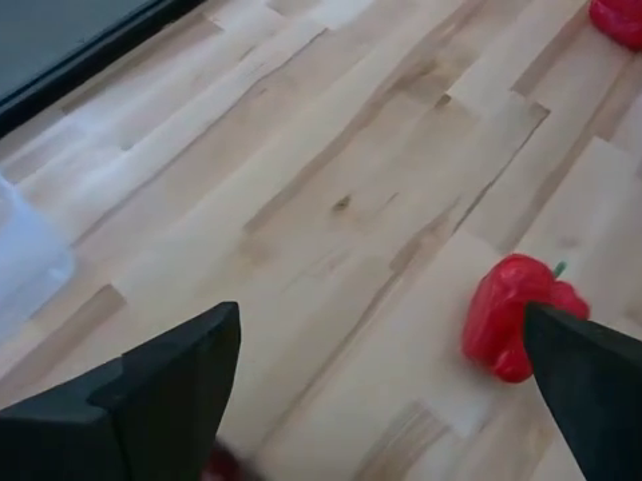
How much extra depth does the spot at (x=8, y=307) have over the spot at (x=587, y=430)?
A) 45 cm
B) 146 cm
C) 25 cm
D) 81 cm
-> C) 25 cm
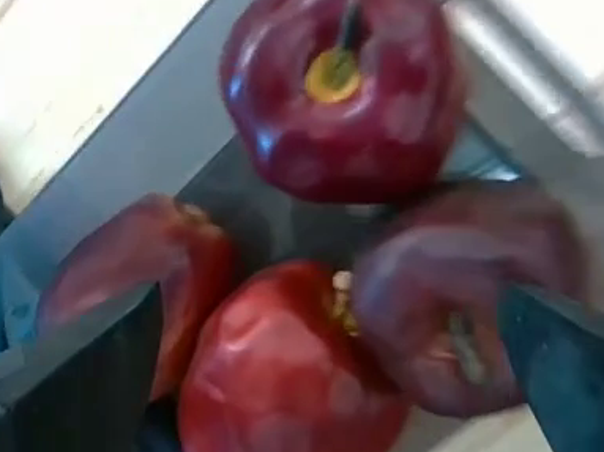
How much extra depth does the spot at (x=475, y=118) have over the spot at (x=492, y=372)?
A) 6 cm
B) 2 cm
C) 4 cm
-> A) 6 cm
